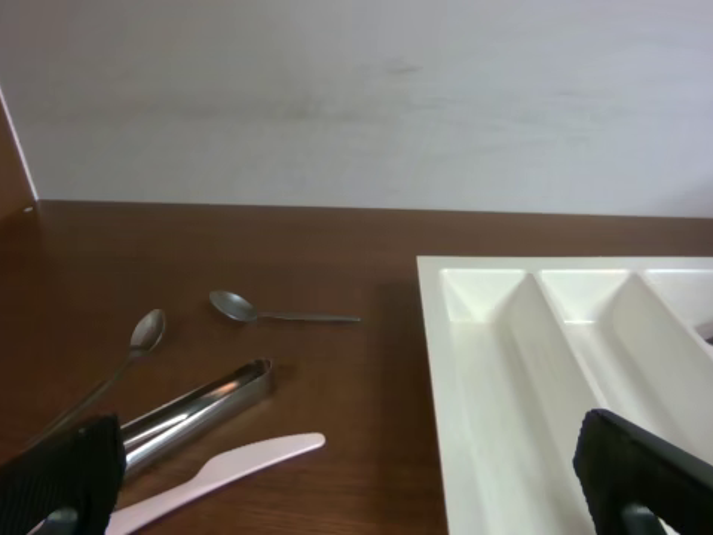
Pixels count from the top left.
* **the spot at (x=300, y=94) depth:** 0.571 metres.
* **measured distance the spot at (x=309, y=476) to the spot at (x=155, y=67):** 0.515 metres.
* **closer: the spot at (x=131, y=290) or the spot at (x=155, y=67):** The spot at (x=131, y=290).
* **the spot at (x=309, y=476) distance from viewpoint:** 0.285 metres.
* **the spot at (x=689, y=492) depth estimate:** 0.065 metres.
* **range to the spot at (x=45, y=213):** 0.654 metres.
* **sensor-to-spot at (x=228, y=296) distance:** 0.423 metres.
